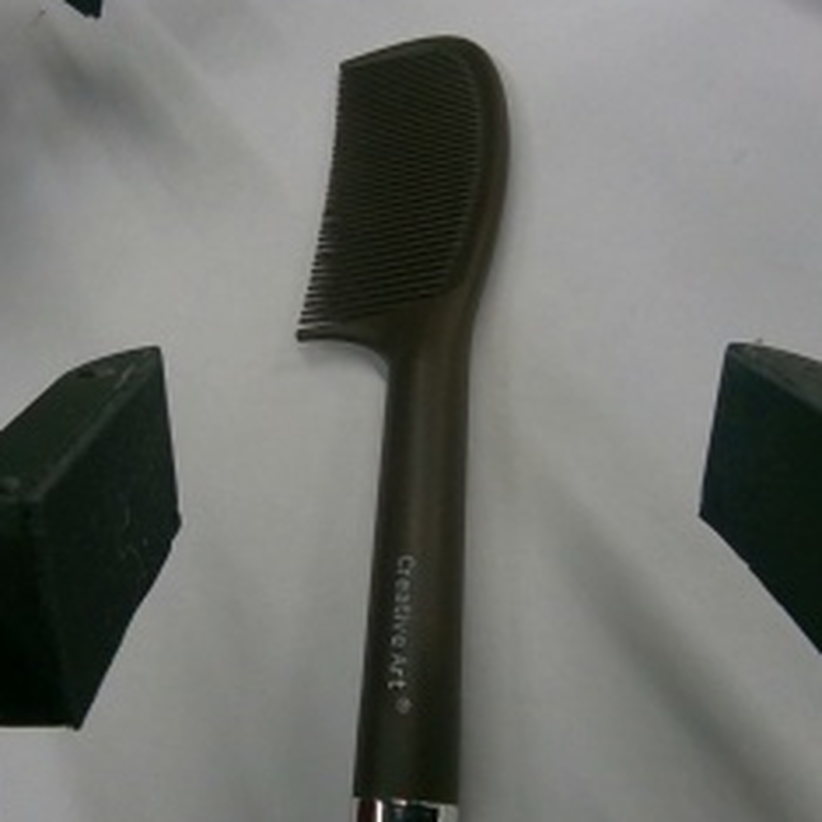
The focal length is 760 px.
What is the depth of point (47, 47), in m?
0.299
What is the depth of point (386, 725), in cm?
13.1
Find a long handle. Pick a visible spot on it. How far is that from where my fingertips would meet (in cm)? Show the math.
Where the fingertips would meet: pixel (447, 453), depth ~ 11.2 cm
Long handle: pixel (411, 669), depth ~ 13.4 cm
Forward = object depth - fingertip depth = 13.4 - 11.2 = 2.2 cm
Right of the fingertips ~ -0.5 cm
Down from the fingertips ~ 4.0 cm
Total distance = sqrt(forward**2 + right**2 + down**2) = sqrt(2.2**2 + (-0.5)**2 + 4.0**2) = 4.6 cm
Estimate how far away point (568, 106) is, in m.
0.209
